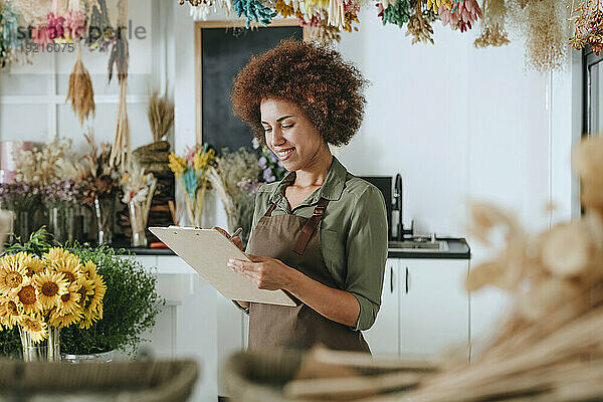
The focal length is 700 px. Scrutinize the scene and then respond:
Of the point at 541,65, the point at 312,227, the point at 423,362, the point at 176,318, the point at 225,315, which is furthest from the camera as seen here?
the point at 225,315

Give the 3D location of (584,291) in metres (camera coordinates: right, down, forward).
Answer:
(0.18, 0.06, 0.46)

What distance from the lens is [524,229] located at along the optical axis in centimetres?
49

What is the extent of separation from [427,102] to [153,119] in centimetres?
186

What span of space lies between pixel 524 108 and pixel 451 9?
69.3 inches

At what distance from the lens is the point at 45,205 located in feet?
15.3

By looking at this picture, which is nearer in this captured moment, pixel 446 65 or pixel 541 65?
pixel 541 65

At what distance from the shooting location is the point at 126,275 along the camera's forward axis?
205cm

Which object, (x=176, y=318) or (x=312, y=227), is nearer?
(x=312, y=227)

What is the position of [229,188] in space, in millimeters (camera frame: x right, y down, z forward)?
(-455, -80, 4438)

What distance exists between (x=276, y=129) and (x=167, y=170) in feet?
9.71

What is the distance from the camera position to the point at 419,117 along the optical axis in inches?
182

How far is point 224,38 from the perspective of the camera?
461 centimetres

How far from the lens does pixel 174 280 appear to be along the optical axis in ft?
9.95

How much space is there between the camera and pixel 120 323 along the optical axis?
201 cm

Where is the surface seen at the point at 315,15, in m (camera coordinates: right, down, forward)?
(0.06, -0.80, 3.00)

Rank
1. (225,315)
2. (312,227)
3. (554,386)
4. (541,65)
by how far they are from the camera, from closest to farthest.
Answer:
1. (554,386)
2. (312,227)
3. (541,65)
4. (225,315)

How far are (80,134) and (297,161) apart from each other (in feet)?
11.2

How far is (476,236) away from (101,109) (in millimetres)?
4693

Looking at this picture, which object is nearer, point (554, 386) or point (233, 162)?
point (554, 386)

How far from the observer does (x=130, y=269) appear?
208cm

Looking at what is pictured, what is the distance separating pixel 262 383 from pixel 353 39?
4297 mm

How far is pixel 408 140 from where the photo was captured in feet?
15.2
